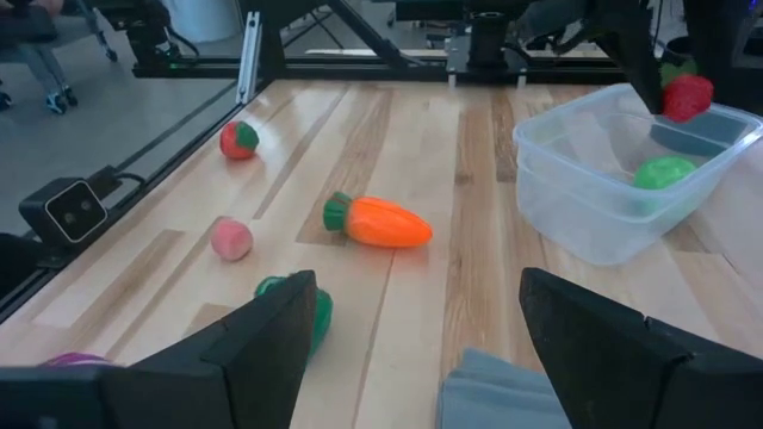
Query: How far forward is the strawberry at pixel (687, 93), measured from the fingertips along where the gripper points? Answer in cm. Return JSON.
Result: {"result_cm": 16.7}
Query: Say the move that gets the fingers lined up with the strawberry at pixel (687, 93). Answer in cm. Return JSON. Use signs: + is right and up.
Result: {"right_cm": 18.7, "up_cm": 4.2}
Query: How far past the fingertips, in the pointing direction, is the green ball at pixel (663, 171)? Answer in cm. Return JSON.
Result: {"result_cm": 21.7}
Query: How far left or right of the fingertips is the green ball at pixel (663, 171)? Answer in cm. Return JSON. Positive means right.
Result: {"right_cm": 22.2}
